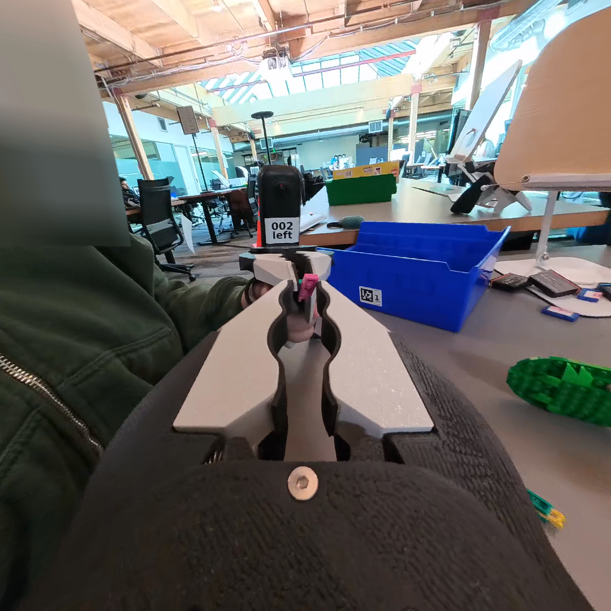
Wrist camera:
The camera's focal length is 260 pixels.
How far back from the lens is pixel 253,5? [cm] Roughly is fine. 419
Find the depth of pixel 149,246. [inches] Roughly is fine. 12
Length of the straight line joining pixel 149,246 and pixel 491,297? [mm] 517
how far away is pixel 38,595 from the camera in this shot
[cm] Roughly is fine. 4
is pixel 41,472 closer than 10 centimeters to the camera No
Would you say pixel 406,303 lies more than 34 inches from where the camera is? No
